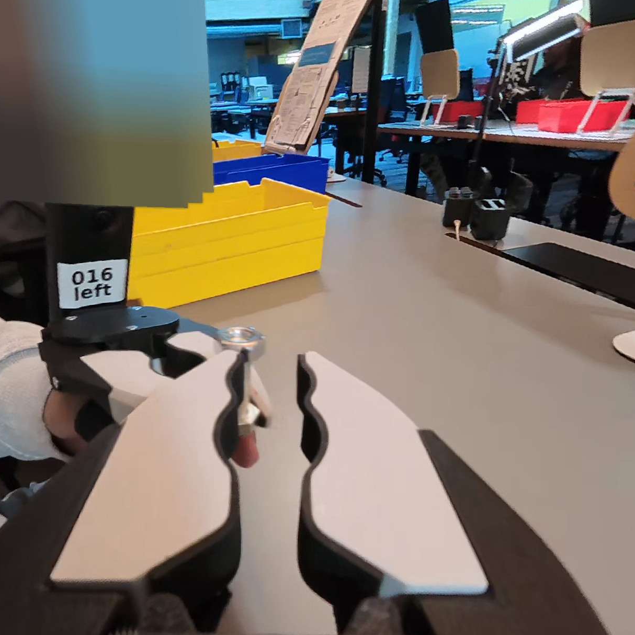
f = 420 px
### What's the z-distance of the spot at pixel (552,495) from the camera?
27.9 centimetres

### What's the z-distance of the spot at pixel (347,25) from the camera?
127.5 centimetres

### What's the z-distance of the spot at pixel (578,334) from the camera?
47.6 centimetres

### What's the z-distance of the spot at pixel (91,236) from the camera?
23.0 centimetres

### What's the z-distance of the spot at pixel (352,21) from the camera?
125.7 centimetres

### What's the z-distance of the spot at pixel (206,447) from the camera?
8.4 centimetres

